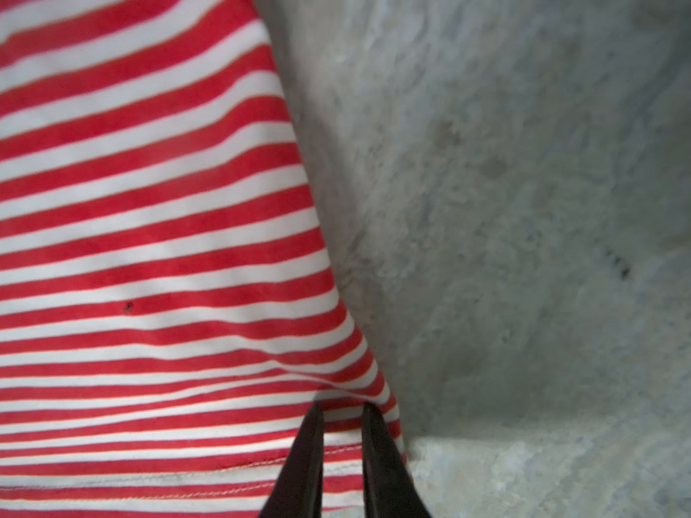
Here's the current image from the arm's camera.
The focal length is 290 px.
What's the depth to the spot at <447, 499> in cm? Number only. 10.4
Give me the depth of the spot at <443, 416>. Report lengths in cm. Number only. 9.3
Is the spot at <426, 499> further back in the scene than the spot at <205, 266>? yes
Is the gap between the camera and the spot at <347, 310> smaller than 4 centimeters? no
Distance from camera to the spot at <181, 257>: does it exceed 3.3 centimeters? yes
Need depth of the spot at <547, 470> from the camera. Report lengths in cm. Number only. 9.6
